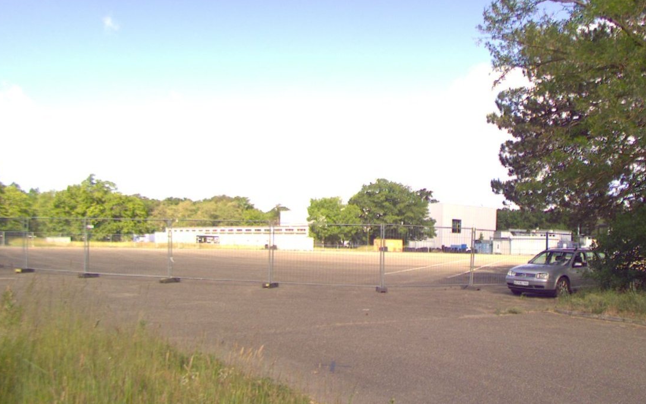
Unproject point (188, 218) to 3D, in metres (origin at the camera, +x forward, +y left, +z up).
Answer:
(19.37, 4.24, -0.55)

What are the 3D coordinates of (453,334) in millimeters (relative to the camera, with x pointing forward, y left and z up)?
(9353, -2127, -2072)

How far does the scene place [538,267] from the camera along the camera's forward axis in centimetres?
1669

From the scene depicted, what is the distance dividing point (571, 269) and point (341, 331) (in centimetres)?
999

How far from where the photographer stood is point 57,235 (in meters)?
22.1

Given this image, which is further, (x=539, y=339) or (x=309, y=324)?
(x=309, y=324)

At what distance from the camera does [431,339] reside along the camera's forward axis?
8.86 m

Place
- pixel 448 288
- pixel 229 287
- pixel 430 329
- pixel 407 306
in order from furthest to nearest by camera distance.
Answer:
pixel 448 288 > pixel 229 287 > pixel 407 306 > pixel 430 329

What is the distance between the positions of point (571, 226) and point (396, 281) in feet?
22.2

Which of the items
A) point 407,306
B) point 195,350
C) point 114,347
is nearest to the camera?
point 114,347

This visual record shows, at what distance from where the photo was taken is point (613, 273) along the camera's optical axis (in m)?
14.5

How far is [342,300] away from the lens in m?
14.7

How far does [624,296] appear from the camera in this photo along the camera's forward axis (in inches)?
495

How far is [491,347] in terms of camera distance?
8.13 metres

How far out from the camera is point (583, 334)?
31.1ft

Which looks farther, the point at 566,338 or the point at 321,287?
the point at 321,287

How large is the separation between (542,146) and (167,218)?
13.1 meters

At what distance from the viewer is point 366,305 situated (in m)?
13.6

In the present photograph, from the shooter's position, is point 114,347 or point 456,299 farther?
point 456,299

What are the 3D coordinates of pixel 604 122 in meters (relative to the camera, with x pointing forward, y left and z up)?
(12.42, -6.10, 1.67)

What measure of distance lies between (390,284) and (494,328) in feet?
32.8

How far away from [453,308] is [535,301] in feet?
10.7

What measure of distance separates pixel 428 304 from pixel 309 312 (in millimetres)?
3444
